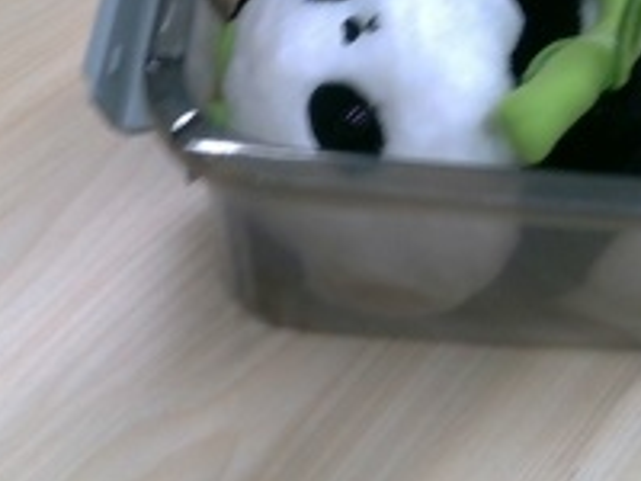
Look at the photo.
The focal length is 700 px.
Q: Find the depth of pixel (52, 36). Answer in cm.
A: ~33.9 centimetres
Q: What depth would a depth sensor at the camera report for pixel (443, 418)? Answer in cm.
A: ~26.7 centimetres
Q: Check whether the distance from the camera to pixel (97, 335) is below 40 centimetres. Reply YES or NO.
A: YES
Q: Which is farther away in this picture, pixel (197, 149) or pixel (443, 309)?
A: pixel (443, 309)
Q: Find the distance between pixel (443, 309) and pixel (52, 36). Answer in cm.
A: ~23.8 centimetres
